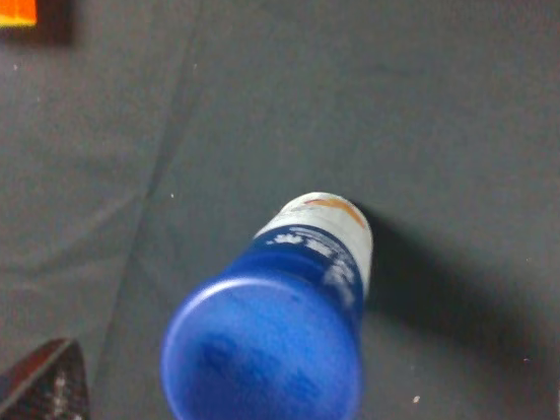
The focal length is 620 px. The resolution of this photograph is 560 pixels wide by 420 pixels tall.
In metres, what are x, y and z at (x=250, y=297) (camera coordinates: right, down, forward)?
(-0.007, 0.021, 0.146)

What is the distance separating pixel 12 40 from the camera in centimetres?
33.4

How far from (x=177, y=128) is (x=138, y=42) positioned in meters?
0.05

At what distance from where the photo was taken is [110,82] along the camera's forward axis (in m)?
0.33

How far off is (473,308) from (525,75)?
11.9 cm

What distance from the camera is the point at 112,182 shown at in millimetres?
335

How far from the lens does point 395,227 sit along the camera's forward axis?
1.040ft

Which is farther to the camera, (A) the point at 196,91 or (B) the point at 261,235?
(A) the point at 196,91

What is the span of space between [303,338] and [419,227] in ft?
0.60

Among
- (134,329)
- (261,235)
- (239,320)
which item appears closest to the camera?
(239,320)

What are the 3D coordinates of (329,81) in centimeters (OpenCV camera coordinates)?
(2.5, -6.6, 31.4)

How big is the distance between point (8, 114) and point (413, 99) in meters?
0.21

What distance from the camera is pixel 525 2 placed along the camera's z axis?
0.974 feet

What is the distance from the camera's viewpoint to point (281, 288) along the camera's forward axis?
14.5 centimetres

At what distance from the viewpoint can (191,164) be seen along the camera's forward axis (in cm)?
32.8

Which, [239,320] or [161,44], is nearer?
[239,320]

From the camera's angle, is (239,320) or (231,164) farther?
(231,164)

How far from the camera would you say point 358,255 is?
22.8 centimetres

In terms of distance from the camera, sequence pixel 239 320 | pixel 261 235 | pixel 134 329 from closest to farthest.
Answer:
pixel 239 320, pixel 261 235, pixel 134 329

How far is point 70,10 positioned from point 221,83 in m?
0.09

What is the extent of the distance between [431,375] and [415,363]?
0.034ft

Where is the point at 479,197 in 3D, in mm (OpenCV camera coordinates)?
(100, -6, 309)

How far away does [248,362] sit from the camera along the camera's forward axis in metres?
0.15
